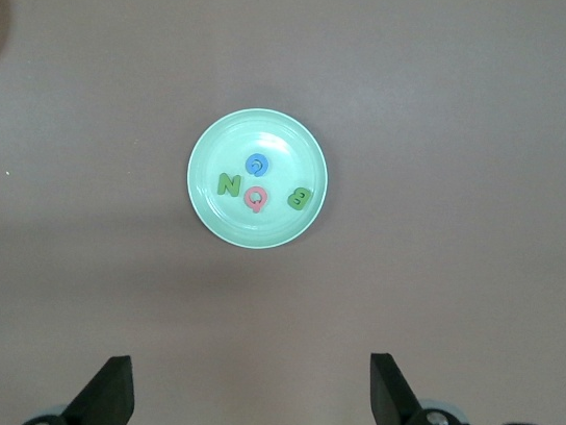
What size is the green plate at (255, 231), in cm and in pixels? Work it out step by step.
True size ≈ 19.9 cm
Opposite edges: (187, 178), (328, 178)
Apparent size = 328 − 187 = 141 px
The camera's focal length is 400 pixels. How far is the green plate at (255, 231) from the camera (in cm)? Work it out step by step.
Distance = focal length × true size / apparent size = 400 × 19.9 / 141 = 56.5 cm
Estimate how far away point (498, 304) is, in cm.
62.4
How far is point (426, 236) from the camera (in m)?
0.608
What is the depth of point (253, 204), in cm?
59.5
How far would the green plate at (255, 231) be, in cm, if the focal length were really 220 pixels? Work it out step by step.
Distance = focal length × true size / apparent size = 220 × 19.9 / 141 = 31.0 cm
